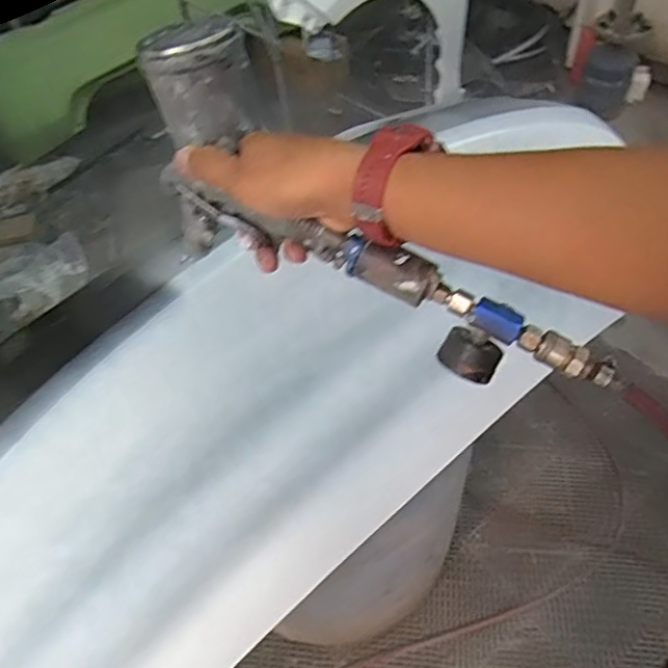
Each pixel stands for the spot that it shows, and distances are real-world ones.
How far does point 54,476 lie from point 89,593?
0.400 feet

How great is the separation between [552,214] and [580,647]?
136.0 cm

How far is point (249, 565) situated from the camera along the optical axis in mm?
642

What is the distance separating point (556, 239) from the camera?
307 mm

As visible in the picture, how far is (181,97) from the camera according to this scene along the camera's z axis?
0.43 metres

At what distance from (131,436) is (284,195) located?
0.33 metres

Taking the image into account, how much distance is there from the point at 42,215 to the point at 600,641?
248.0 cm

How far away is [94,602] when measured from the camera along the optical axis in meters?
0.57

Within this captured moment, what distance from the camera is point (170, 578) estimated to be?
23.90 inches

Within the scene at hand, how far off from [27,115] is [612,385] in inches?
106.04

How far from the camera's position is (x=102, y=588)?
576 mm

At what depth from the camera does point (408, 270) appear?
40.2cm

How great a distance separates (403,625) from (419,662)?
80mm

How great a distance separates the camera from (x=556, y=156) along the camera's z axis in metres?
0.32

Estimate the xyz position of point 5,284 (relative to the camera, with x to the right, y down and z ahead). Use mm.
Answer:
(-1157, -176, 2065)

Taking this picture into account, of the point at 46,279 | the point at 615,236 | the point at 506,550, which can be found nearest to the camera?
the point at 615,236

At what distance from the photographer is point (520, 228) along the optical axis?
0.32 meters

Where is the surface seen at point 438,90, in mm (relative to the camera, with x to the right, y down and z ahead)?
(382, -885, 2144)

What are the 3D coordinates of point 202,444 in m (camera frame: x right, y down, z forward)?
(-0.139, 0.116, 0.621)

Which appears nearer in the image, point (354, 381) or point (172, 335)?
point (172, 335)

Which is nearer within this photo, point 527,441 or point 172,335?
point 172,335

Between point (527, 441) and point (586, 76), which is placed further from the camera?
point (586, 76)

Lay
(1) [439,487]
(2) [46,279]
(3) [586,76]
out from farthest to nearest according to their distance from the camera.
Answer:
1. (3) [586,76]
2. (2) [46,279]
3. (1) [439,487]
